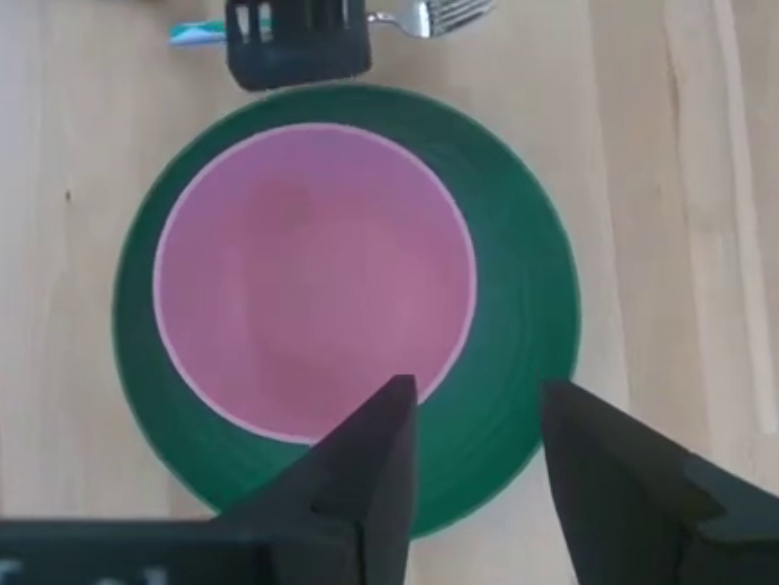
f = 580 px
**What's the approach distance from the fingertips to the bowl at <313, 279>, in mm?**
230 mm

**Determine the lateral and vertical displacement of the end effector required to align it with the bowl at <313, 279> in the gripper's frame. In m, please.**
0.076 m left; 0.039 m down

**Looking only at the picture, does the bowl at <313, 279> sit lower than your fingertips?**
no

